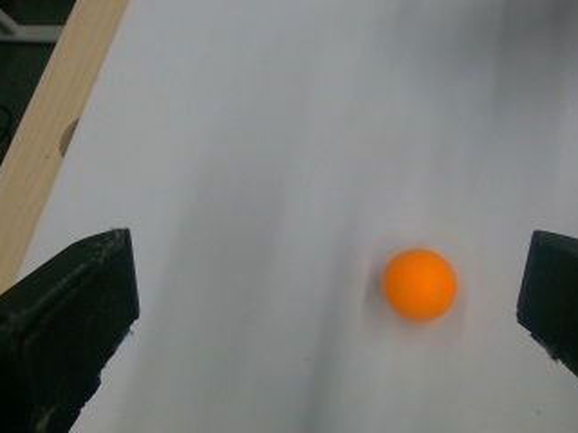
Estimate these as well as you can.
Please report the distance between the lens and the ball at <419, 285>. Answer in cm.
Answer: 20.5 centimeters or so.
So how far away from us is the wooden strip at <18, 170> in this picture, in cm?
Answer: That's 37.7 centimeters.
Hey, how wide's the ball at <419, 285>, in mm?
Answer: 39 millimeters, roughly.
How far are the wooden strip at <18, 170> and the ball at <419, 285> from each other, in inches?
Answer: approx 15.1 inches
